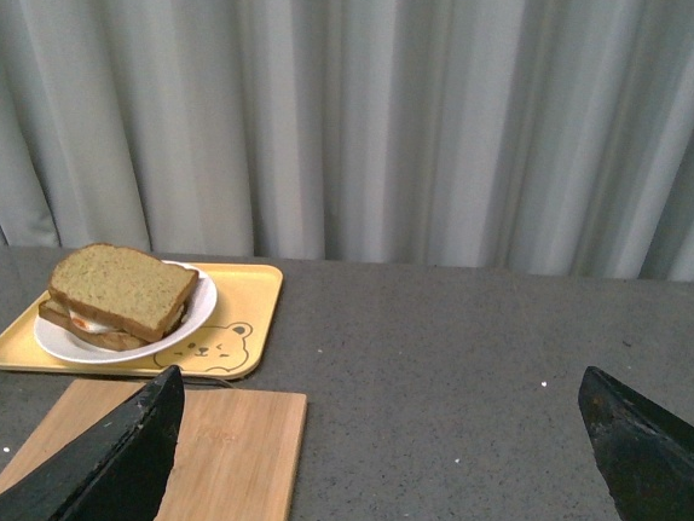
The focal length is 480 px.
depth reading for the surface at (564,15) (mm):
584
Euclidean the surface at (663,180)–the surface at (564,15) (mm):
246
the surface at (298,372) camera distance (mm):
509
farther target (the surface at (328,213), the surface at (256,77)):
surface at (328,213)
